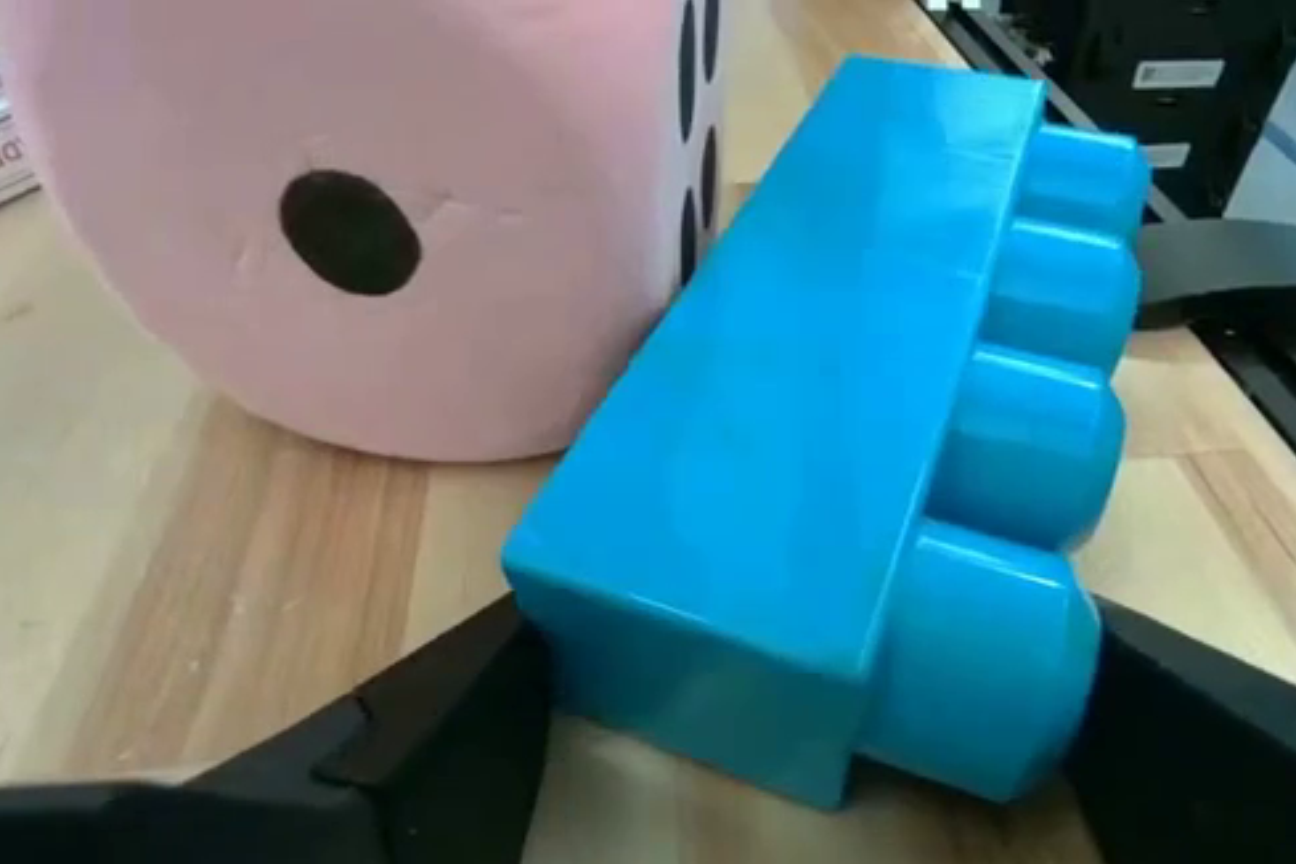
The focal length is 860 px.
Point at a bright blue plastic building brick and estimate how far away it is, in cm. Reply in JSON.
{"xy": [828, 457], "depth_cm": 9.2}
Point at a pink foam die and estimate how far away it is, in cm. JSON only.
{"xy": [377, 218], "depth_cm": 9.9}
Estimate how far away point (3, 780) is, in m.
0.10
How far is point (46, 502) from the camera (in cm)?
12.9
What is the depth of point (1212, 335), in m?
0.17
